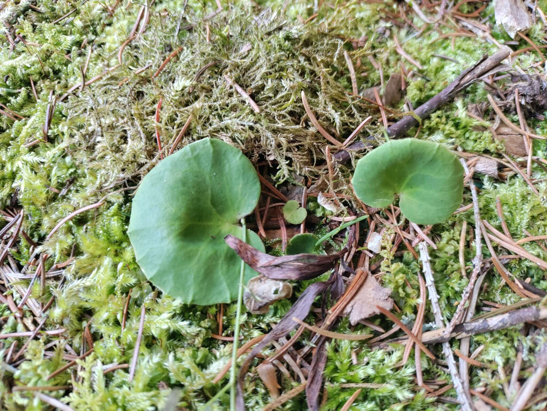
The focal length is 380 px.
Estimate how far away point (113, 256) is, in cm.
7.8
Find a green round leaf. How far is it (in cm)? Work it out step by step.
Pixel: (195, 222)
Endpoints: (182, 299), (210, 138)
Size in pixels = √((210 - 182)² + (299 - 138)²) = 163 px
Actual size ≈ 3.2 cm
Distance from the camera = focal length · actual size / size in pixels = 380 · 3.2 / 163 = 7.5 cm
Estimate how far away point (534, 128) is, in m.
0.09
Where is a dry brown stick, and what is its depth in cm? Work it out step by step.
Pixel: (439, 99)
Endpoints: (339, 162), (508, 52)
Size in pixels = √((508 - 339)² + (162 - 52)²) = 202 px
Actual size ≈ 4.8 cm
Distance from the camera = focal length · actual size / size in pixels = 380 · 4.8 / 202 = 9.0 cm
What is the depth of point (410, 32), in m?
0.11
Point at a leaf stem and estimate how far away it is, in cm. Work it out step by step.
Pixel: (339, 229)
Endpoints: (315, 243), (366, 214)
Size in pixels = √((366 - 315)² + (243 - 214)²) = 59 px
Actual size ≈ 1.2 cm
Distance from the camera = focal length · actual size / size in pixels = 380 · 1.2 / 59 = 7.7 cm
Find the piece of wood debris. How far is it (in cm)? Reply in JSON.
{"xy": [265, 293], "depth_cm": 7.1}
